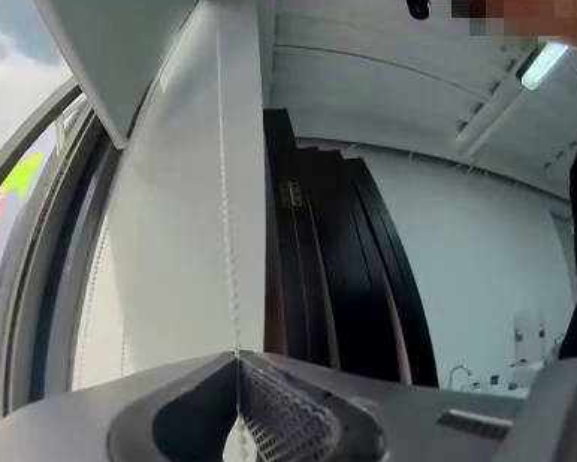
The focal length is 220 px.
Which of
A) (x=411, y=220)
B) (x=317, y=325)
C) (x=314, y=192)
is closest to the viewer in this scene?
(x=317, y=325)

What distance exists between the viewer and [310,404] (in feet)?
0.210

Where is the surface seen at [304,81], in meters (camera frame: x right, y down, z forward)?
(0.144, -1.006, 1.418)

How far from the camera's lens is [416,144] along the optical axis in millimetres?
1852

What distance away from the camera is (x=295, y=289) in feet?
1.085

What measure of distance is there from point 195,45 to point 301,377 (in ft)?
2.413

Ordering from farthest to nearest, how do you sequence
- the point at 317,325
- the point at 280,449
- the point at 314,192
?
the point at 314,192
the point at 317,325
the point at 280,449

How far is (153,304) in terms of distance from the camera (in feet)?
0.736

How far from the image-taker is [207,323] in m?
0.230

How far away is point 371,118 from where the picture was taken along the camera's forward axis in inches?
67.28

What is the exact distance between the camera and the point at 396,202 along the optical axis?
1745 millimetres

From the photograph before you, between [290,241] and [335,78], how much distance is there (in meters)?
1.516

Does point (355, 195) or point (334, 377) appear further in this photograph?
point (355, 195)

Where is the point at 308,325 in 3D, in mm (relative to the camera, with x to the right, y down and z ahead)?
(32, 134, 313)

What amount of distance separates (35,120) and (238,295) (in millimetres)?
481

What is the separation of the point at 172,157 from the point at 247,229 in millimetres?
173

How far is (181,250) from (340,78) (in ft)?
5.384

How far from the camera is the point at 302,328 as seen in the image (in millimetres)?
310

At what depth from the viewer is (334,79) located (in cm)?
142.1

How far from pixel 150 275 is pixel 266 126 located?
38.1 centimetres

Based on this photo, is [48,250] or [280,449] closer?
[280,449]

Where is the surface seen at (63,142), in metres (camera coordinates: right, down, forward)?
(-0.348, -0.155, 0.237)

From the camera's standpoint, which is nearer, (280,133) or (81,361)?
(81,361)
